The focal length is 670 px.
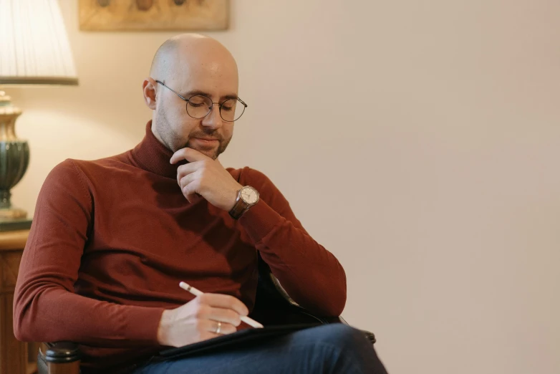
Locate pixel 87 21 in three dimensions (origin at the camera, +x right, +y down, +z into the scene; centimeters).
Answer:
(-69, -60, 243)

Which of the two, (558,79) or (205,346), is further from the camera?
(558,79)

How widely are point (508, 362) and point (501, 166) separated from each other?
0.71 m

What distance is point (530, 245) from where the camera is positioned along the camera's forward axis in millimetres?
2387

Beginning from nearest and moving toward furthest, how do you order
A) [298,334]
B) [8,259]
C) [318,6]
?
[298,334] → [8,259] → [318,6]

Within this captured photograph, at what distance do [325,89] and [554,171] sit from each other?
2.79 ft

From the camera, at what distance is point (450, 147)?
2.39 metres

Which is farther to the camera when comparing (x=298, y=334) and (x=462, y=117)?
(x=462, y=117)

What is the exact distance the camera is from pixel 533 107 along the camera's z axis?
234 centimetres

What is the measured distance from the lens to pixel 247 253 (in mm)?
1734

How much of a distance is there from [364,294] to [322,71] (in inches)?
32.6

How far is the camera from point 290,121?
2447 mm

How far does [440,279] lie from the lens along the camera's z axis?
244cm

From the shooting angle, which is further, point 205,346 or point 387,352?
point 387,352

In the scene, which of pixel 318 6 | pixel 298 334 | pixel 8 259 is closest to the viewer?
pixel 298 334

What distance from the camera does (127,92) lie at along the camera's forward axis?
2463mm

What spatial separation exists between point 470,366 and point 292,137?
3.47ft

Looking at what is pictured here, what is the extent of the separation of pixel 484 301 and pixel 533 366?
0.29 metres

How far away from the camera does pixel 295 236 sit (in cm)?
161

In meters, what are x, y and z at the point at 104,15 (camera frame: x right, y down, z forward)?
(-0.63, -0.62, 2.42)

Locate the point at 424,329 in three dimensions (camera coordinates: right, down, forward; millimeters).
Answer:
(529, 521, 2471)

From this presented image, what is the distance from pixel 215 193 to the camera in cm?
158

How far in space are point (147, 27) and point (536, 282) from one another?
5.44 feet
